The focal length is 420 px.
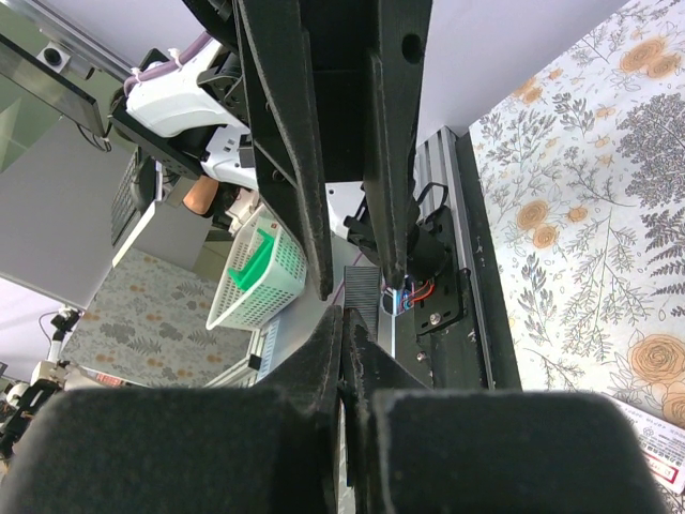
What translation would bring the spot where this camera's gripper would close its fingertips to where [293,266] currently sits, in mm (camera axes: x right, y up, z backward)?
(-105, 10, -700)

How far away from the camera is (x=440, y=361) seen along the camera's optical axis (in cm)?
48.4

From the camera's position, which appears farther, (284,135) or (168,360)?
(168,360)

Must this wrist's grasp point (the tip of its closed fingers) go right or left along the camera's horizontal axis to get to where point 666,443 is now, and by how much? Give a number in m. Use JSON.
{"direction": "right", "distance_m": 0.213}

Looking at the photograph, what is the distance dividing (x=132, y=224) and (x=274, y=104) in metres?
0.766

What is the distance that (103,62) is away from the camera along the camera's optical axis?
67.7 centimetres

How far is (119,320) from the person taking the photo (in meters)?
1.931

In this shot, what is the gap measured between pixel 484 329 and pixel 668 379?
182 mm

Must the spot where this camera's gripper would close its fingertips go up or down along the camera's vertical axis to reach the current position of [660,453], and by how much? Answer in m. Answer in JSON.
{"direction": "down", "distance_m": 0.111}

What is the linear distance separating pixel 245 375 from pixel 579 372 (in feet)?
2.222

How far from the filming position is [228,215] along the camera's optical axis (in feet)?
5.250

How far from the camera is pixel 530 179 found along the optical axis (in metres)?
0.521

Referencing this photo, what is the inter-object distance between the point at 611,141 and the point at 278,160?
17.14 inches

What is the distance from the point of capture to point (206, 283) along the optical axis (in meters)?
2.320

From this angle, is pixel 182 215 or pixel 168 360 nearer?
pixel 168 360

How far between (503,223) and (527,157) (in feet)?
0.330

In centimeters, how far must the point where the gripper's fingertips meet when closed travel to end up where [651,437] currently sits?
26.7

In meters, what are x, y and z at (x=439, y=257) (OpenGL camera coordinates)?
(0.120, 0.006, -0.541)

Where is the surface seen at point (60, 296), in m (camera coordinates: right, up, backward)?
(-1.225, -0.147, -1.776)

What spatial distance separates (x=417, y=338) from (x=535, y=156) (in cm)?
27.6

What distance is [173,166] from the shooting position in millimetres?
489

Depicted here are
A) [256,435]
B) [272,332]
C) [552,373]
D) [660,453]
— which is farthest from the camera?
[272,332]

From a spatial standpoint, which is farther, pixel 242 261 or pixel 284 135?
pixel 242 261

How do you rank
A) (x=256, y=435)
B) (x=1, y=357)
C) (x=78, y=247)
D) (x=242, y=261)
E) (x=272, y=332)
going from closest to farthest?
(x=256, y=435) → (x=272, y=332) → (x=242, y=261) → (x=78, y=247) → (x=1, y=357)

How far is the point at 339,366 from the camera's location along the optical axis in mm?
90

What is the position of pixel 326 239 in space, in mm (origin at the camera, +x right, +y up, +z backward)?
(-6, 7, -131)

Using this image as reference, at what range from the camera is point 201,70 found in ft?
1.045
